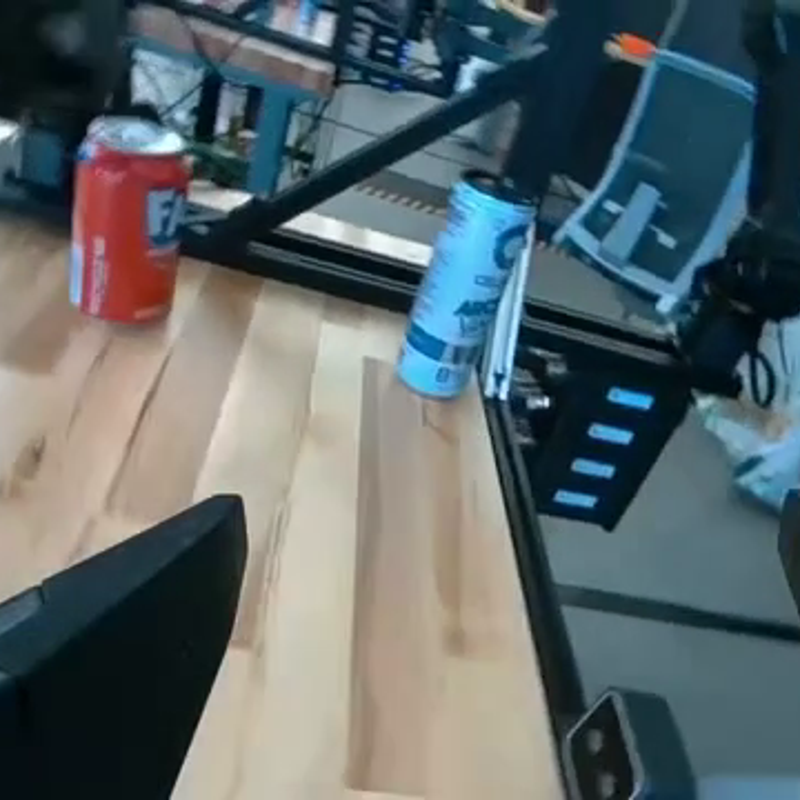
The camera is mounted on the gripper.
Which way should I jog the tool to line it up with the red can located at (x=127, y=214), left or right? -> left
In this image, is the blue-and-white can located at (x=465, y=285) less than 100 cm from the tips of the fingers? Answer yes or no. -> yes
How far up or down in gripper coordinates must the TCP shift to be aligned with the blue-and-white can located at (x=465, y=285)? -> 4 cm down
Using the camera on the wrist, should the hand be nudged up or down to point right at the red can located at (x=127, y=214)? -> up
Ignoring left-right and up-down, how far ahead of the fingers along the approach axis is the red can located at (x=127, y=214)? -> 36 cm
